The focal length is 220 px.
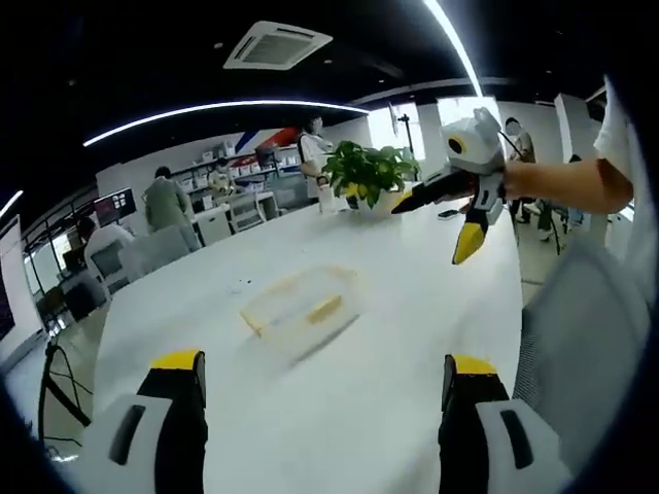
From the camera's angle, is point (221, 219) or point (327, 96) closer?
point (221, 219)

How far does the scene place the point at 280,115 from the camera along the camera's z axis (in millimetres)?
5499

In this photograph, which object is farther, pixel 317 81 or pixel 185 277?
pixel 317 81

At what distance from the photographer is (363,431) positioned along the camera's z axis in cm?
17.2

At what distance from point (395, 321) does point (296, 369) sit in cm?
17.3

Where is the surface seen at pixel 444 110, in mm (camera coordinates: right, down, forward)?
(3185, -3883, 4241)

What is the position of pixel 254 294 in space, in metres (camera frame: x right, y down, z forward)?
(-0.165, 0.092, 0.484)

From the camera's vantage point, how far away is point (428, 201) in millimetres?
295

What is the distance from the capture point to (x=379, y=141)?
19.568 ft

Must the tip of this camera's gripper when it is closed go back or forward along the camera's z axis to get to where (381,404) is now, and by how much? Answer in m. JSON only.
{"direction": "forward", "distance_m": 0.076}

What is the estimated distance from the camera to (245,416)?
0.203 meters

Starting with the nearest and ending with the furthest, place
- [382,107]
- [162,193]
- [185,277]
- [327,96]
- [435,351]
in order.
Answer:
1. [435,351]
2. [185,277]
3. [162,193]
4. [327,96]
5. [382,107]

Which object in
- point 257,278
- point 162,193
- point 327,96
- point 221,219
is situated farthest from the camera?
point 327,96

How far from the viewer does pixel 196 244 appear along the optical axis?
7.451ft

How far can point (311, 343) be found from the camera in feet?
1.022

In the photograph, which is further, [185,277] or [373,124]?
[373,124]

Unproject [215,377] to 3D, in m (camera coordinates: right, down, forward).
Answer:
(-0.169, 0.187, 0.266)

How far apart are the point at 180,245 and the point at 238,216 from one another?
6.360ft

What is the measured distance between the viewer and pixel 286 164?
5.952m

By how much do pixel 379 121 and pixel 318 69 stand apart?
302.7 centimetres

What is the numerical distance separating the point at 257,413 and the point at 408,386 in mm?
187

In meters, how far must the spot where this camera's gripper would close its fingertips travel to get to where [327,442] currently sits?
0.153

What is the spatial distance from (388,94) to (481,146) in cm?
627.8

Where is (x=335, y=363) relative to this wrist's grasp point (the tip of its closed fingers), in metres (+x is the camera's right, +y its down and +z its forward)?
(0.016, 0.099, 0.149)

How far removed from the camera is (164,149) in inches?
155.92

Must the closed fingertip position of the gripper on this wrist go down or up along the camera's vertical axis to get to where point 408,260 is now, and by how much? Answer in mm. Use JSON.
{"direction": "up", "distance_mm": 37}

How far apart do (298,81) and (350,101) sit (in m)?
2.094
